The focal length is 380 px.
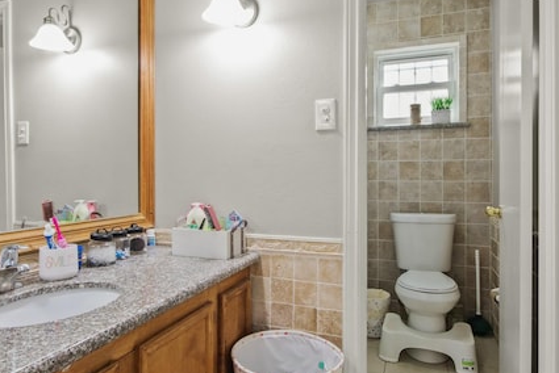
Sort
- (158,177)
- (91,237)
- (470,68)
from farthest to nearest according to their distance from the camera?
(470,68) → (158,177) → (91,237)

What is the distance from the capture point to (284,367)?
1.48 m

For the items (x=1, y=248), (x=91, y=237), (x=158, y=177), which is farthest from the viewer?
(x=158, y=177)

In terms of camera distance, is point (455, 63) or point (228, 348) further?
point (455, 63)

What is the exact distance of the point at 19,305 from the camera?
1.03 m

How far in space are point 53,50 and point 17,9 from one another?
6.9 inches

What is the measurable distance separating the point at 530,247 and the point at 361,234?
61cm

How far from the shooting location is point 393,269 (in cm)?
282

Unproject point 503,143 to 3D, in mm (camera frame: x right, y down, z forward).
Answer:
(1058, -202, 1848)

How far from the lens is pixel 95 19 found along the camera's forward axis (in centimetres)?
157

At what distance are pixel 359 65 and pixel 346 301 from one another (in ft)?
2.98

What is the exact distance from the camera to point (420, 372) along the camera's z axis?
2140 millimetres

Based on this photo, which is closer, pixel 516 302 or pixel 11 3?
pixel 11 3

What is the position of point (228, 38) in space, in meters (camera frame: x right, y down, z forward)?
(-0.22, -0.64, 1.62)

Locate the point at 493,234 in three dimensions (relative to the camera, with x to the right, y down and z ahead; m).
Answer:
(1.35, 0.31, 2.46)

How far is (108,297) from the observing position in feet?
3.69

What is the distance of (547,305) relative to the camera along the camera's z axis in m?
1.30

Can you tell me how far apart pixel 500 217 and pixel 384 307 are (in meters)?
1.03

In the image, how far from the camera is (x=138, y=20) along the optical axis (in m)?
1.72

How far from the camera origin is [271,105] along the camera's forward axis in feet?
5.13

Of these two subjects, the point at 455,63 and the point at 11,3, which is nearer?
the point at 11,3

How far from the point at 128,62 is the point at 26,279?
1.01m

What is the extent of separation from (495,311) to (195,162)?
214cm
